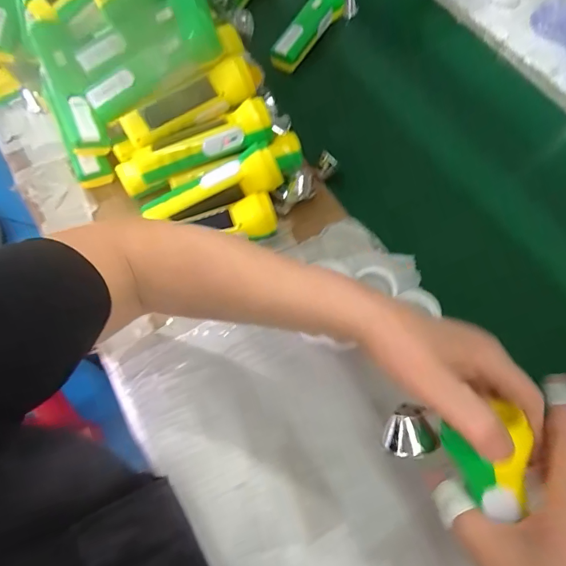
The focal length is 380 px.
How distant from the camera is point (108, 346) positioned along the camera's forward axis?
416mm

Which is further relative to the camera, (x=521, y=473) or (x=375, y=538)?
(x=375, y=538)

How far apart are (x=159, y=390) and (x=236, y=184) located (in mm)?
240

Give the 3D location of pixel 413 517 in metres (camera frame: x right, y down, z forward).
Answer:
(0.124, 0.224, 0.327)

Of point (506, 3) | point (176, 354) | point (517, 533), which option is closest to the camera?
point (517, 533)

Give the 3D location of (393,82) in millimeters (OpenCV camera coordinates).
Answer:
(213, -375, 771)

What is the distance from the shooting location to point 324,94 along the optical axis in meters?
0.753

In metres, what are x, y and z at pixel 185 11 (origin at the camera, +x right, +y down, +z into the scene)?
(-0.109, -0.304, 0.484)

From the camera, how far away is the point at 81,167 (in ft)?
1.645

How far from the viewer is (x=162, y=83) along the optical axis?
18.72 inches

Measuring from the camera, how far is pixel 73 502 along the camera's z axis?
0.211m

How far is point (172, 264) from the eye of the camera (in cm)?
29.0

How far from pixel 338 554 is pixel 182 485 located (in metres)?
0.158

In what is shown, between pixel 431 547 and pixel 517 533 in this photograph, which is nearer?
pixel 517 533

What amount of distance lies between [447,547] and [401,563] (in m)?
0.046

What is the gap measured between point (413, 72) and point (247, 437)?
730 mm

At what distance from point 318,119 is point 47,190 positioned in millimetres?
491

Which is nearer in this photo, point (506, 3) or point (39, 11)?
point (39, 11)

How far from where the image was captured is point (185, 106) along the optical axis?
1.573 feet

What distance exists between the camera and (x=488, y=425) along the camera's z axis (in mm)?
190

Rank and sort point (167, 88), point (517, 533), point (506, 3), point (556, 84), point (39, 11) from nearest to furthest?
point (517, 533), point (167, 88), point (39, 11), point (556, 84), point (506, 3)

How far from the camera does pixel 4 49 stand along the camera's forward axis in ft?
1.816

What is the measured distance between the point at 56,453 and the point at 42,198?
38.6 centimetres
